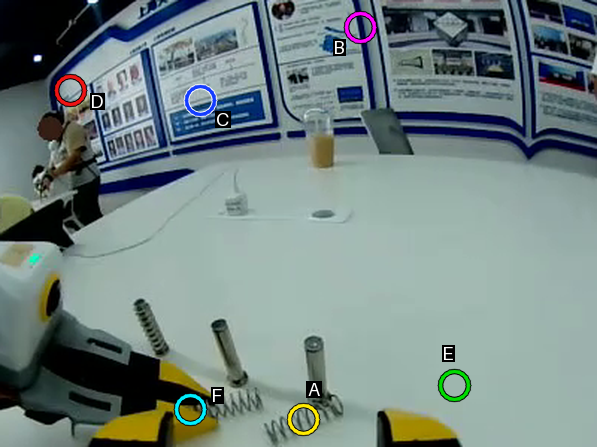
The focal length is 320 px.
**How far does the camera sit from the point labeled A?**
~0.18 meters.

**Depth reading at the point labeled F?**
~0.19 meters.

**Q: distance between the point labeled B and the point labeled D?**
~3.70 meters.

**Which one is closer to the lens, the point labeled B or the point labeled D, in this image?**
The point labeled B.

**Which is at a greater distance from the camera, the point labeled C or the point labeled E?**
The point labeled C.

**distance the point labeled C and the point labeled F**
~2.78 meters.

